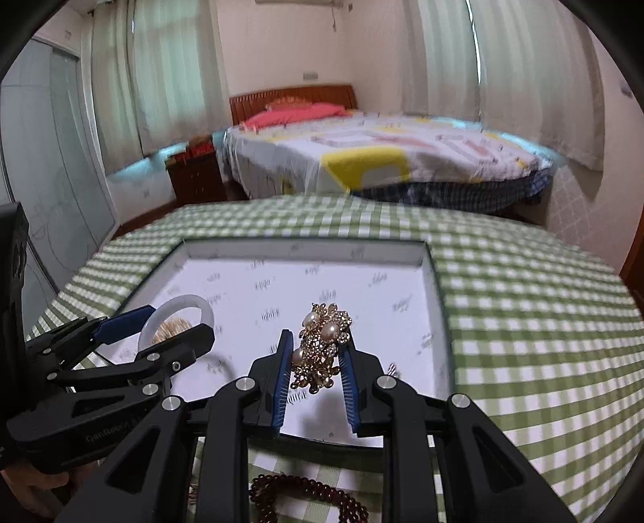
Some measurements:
The spot at [253, 460] appears at a camera distance of 5.1 inches.
Looking through the camera, the spot at [465, 182] is about 24.5 inches away.
The depth of the spot at [151, 133] is 63.3 inches.
Between the spot at [460, 347] and the spot at [493, 126], the one lying at greater depth is the spot at [493, 126].
The scene depth at the spot at [242, 332] is 8.8 inches.
